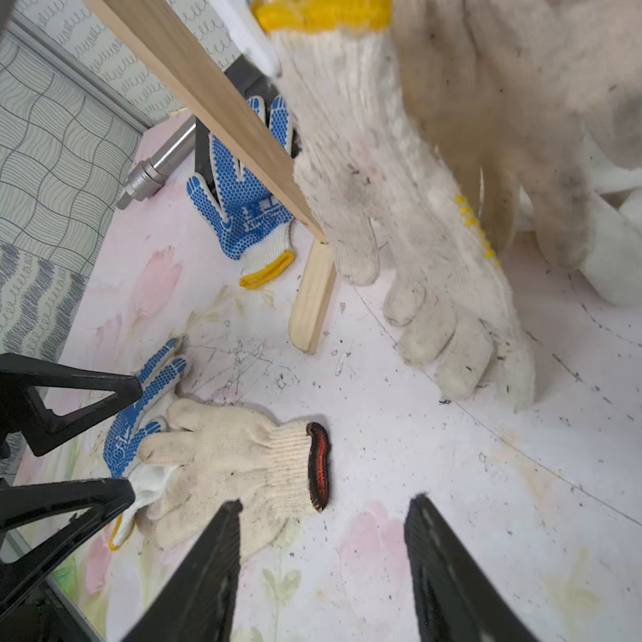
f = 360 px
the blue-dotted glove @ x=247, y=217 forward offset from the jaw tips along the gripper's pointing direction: 35.8 cm
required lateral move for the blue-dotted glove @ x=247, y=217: Left
